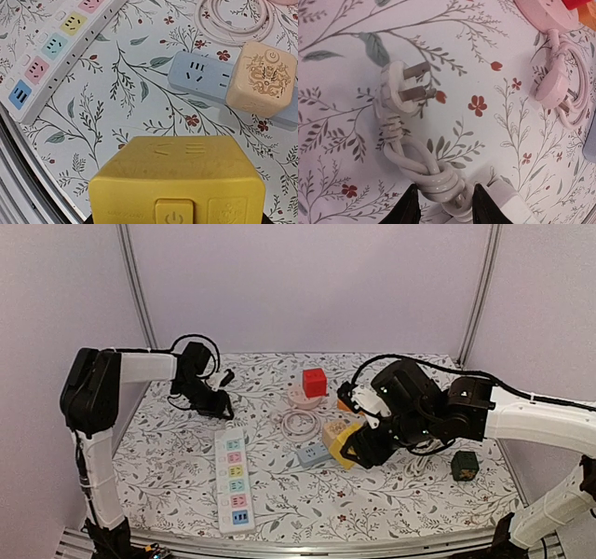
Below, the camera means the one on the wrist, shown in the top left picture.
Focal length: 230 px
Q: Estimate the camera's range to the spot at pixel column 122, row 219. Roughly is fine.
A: 3 inches
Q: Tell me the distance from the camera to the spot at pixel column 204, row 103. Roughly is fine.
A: 11 inches
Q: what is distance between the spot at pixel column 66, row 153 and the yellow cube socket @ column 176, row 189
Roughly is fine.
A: 10 inches
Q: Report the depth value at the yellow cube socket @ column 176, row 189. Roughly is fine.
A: 3 inches
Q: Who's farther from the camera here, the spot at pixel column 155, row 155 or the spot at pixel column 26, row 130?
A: the spot at pixel column 26, row 130
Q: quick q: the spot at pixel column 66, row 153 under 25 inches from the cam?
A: yes
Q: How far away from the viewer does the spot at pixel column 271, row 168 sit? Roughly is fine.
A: 10 inches
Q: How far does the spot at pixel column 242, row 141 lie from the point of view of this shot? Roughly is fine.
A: 10 inches
